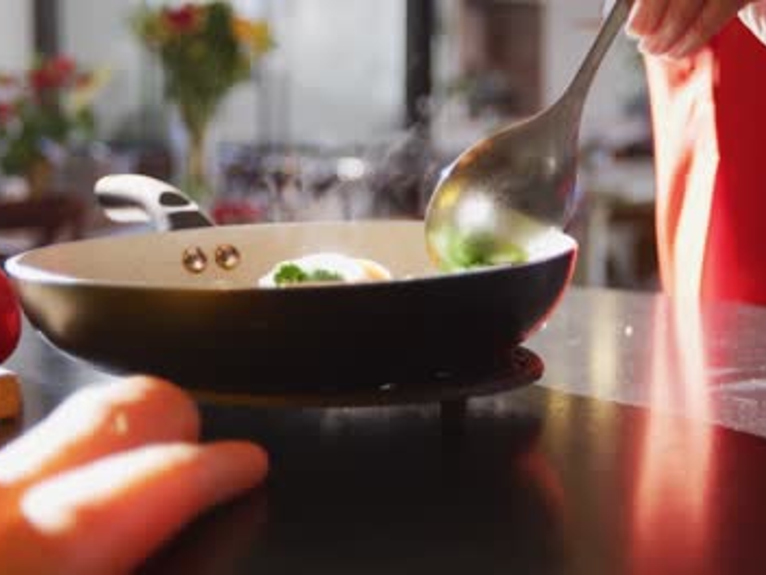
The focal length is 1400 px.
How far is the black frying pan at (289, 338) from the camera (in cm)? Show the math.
Endpoints: (9, 262), (536, 331)
Real size ~ 22.9 cm
Size in pixels = sqrt((536 - 9)**2 + (331 - 262)**2) = 531 px
Distance = focal length * real size / size in pixels = 1400 * 22.9 / 531 = 60.4 cm
